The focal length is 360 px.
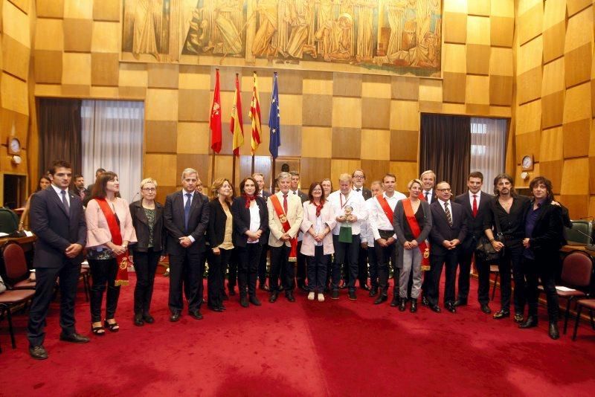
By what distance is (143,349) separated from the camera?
2873 millimetres

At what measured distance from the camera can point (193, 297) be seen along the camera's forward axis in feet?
12.0

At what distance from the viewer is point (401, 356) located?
2820 millimetres

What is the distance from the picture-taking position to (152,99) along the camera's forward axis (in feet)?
24.5

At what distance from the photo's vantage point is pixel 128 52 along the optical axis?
7363 mm

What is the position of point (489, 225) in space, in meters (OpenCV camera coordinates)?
(2.01, 0.28, 3.81)

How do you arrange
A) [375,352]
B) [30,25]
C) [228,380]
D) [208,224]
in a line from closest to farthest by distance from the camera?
1. [228,380]
2. [375,352]
3. [208,224]
4. [30,25]

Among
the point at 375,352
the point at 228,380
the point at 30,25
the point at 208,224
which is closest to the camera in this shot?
the point at 228,380

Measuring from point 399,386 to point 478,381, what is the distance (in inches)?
22.1

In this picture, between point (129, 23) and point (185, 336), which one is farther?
point (129, 23)

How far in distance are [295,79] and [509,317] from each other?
588cm

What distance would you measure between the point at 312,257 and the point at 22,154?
247 inches

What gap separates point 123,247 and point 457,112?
7391 millimetres

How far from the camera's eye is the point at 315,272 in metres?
4.30

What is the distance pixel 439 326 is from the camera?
138 inches

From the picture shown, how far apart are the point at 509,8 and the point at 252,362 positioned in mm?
9116

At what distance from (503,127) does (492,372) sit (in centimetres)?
722

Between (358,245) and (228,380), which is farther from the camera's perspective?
(358,245)

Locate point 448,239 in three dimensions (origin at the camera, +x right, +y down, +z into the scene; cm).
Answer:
(162, 44, 392)

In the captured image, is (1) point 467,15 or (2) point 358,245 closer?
(2) point 358,245

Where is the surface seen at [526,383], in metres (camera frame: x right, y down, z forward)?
(1.53, 1.24, 2.43)

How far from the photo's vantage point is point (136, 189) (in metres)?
7.79

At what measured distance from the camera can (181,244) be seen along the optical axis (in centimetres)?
350
